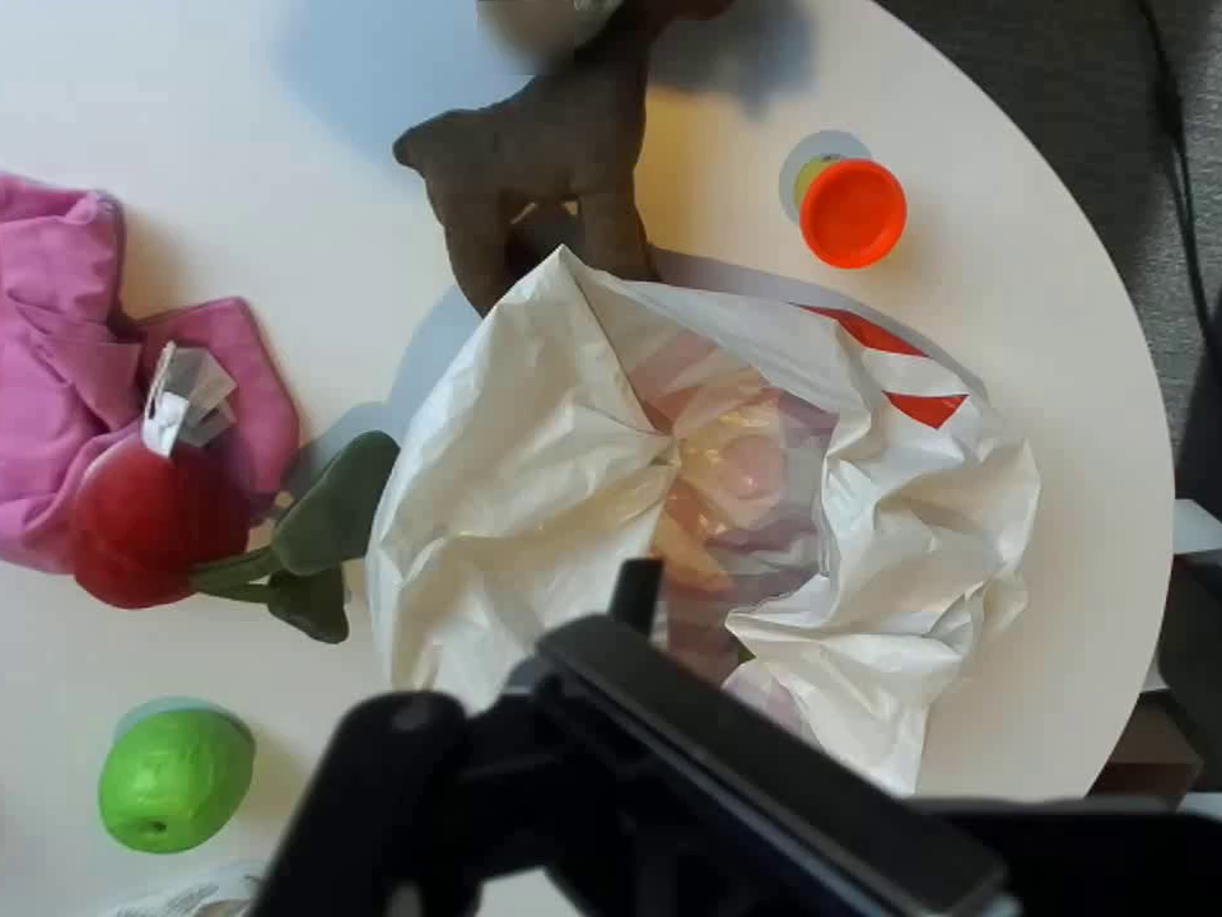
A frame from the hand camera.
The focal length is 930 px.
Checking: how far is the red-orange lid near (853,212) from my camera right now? Approximately 45.4 cm.
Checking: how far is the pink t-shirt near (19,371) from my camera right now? Approximately 44.3 cm.
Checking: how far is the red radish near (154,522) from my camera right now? Approximately 41.8 cm.
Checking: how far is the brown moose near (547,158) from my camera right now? Approximately 41.0 cm.
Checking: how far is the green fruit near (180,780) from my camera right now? Approximately 54.4 cm.
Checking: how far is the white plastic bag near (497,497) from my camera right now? Approximately 44.4 cm.
